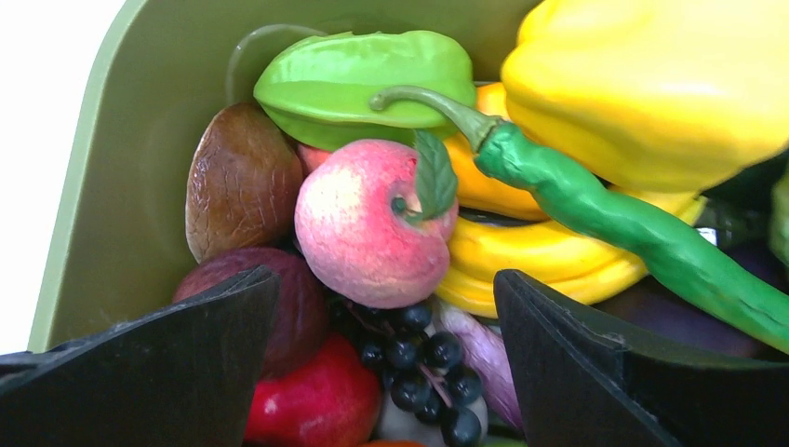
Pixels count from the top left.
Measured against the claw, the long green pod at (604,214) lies right.
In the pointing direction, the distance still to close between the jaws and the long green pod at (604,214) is 0.014 meters.
